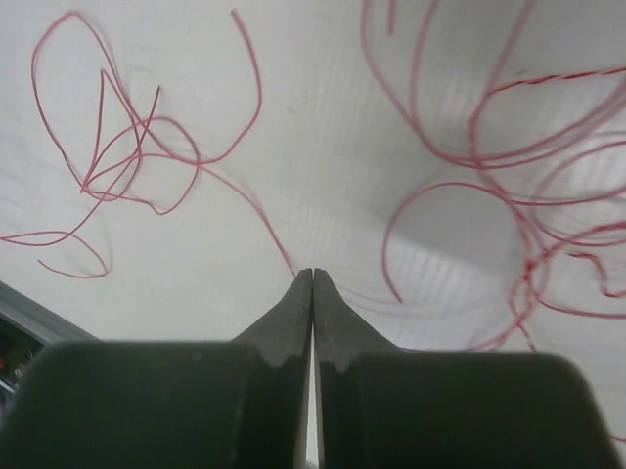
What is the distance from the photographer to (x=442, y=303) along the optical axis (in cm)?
18.4

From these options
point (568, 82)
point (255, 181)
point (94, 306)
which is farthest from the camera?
point (94, 306)

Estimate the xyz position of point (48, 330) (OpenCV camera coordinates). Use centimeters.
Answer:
(-25.6, 8.8, 36.3)

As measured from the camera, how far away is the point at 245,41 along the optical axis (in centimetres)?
18.6

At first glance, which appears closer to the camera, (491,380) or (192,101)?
(491,380)

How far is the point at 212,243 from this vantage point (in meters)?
0.235

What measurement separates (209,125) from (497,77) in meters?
0.143

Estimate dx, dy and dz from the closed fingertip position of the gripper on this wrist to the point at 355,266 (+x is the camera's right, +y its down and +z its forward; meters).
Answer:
(0.023, -0.004, 0.049)

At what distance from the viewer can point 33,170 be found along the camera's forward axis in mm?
291

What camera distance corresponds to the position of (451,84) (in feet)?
0.505

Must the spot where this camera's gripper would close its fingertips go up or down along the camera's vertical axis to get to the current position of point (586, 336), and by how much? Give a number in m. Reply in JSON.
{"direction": "down", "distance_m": 0.024}

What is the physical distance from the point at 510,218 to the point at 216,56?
161mm

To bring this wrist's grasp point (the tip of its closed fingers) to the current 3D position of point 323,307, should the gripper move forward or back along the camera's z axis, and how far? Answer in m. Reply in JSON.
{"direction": "back", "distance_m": 0.043}

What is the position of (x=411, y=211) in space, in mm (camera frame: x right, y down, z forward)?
(45, -13, 177)

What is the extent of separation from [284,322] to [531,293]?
0.409 feet

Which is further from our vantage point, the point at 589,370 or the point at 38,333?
the point at 38,333

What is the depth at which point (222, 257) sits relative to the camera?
23.5 centimetres

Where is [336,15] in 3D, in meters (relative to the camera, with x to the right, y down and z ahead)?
(0.010, -0.097, 0.164)

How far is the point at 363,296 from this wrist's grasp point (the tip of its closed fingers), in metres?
0.060

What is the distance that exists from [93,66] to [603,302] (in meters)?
0.297

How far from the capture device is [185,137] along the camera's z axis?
219mm

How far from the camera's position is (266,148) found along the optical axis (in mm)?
199

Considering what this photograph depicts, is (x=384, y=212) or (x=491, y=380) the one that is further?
(x=384, y=212)

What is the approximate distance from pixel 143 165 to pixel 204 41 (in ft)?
0.289

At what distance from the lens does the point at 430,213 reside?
0.568 feet

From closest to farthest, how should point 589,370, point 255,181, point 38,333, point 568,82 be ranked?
point 568,82 → point 589,370 → point 255,181 → point 38,333

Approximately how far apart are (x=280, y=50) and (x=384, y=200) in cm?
8.7
